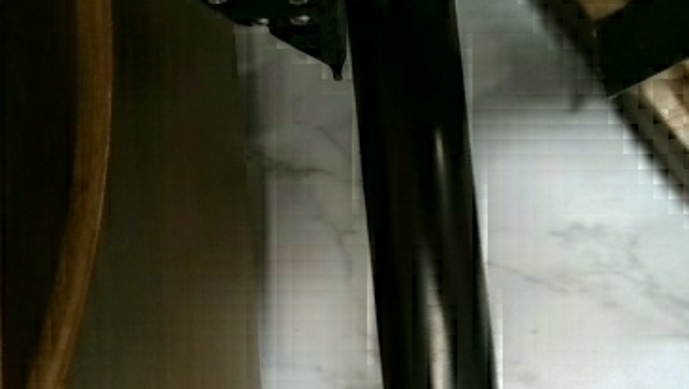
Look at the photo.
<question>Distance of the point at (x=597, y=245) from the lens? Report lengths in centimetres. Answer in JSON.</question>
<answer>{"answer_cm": 18.0}</answer>
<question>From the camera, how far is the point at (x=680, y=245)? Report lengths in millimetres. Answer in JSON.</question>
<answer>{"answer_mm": 177}</answer>
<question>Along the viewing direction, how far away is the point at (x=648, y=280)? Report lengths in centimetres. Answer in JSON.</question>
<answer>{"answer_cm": 17.7}</answer>
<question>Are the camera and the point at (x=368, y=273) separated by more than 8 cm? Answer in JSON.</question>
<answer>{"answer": true}</answer>
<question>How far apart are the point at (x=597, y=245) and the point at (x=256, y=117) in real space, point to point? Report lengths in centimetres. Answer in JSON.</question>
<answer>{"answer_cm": 11.9}</answer>
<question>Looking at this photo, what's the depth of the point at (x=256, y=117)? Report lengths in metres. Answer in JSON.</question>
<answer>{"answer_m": 0.198}</answer>
